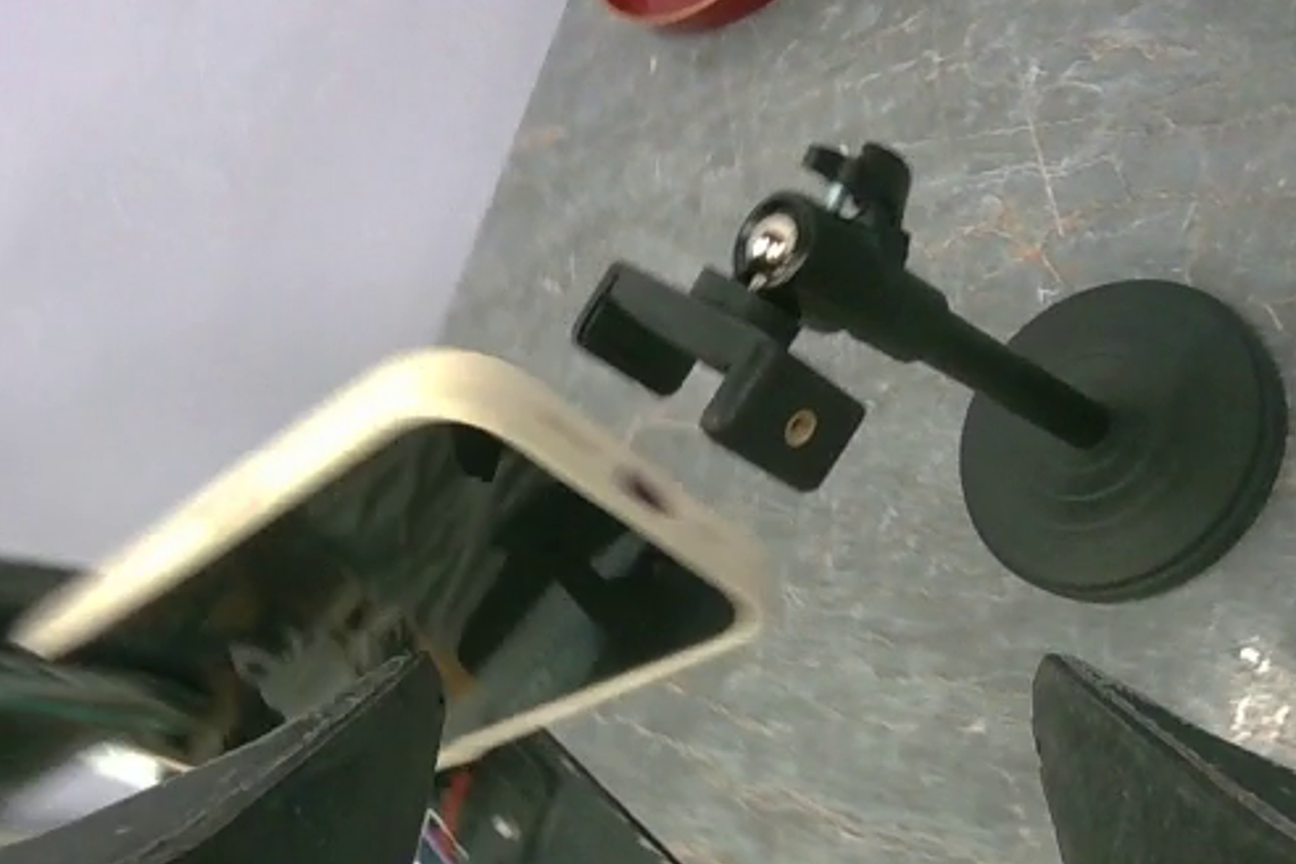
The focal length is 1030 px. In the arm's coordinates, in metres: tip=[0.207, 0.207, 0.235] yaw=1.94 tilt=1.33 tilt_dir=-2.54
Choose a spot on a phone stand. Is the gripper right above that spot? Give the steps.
Phone stand: pixel (1128, 422)
Where the gripper would land: (1264, 803)
Offset right in the picture ≈ -0.014 m
Offset up in the picture ≈ 0.120 m
Picture right, in the arm's axes = (cos(yaw), sin(yaw)) = (cos(1.94), sin(1.94)) = (-0.361, 0.933)
Picture up, in the arm's axes = (-sin(yaw), cos(yaw)) = (-0.933, -0.361)
Move = offset right * picture right + offset up * picture up = -0.014 * (-0.361, 0.933) + 0.120 * (-0.933, -0.361) = (-0.107, -0.056) m
New position = tip + move = (0.207, 0.207) + (-0.107, -0.056) = (0.100, 0.151) m
Distance to move = sqrt((-0.107)^2 + (-0.056)^2) = 0.121 m
Lined up (within 0.02 m)? 0.121 >= 0.02, so no
